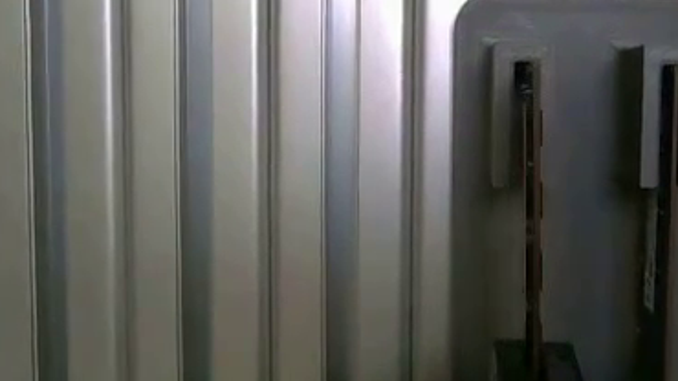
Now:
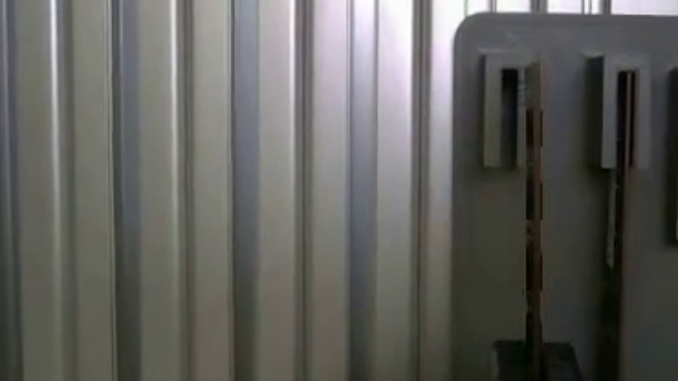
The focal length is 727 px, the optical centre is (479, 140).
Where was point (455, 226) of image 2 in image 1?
[454, 256]
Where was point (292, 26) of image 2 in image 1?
[254, 9]
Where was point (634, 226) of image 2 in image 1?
[676, 256]
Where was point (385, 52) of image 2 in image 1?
[369, 35]
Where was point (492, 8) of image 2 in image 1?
out of view
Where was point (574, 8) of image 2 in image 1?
out of view
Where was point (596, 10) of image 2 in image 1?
out of view
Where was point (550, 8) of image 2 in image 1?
out of view
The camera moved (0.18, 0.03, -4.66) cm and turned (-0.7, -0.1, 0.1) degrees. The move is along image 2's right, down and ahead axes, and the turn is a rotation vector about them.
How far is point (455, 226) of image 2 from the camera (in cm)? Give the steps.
In image 1: (454, 256)
Lens distortion: small
With the camera's turn undone = (454, 256) rotated by (0.7, 0.1, -0.1) degrees = (456, 247)
Shift in y = 247 - 226 = 21 px
Pixels from centre = 247 - 140 = 107 px
Depth = (focal length * move down - pixels from centre * move ahead) / shift = (727 * 0.03 - 107 * (-4.66)) / 21 = (21.81 - (-498.62)) / 21 = 520.43 / 21 = 24.8 cm
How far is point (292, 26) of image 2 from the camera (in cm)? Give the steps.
In image 1: (254, 9)
Lens distortion: small
With the camera's turn undone = (254, 9) rotated by (0.7, 0.1, -0.1) degrees = (255, 0)
Shift in x = 255 - 292 = -37 px
Pixels from centre = 255 - 479 = -224 px
Depth = (focal length * move right - pixels from centre * move ahead) / shift = (727 * 0.18 - (-224) * (-4.66)) / (-37) = (130.86 - 1043.84) / (-37) = -912.98 / (-37) = 24.7 cm
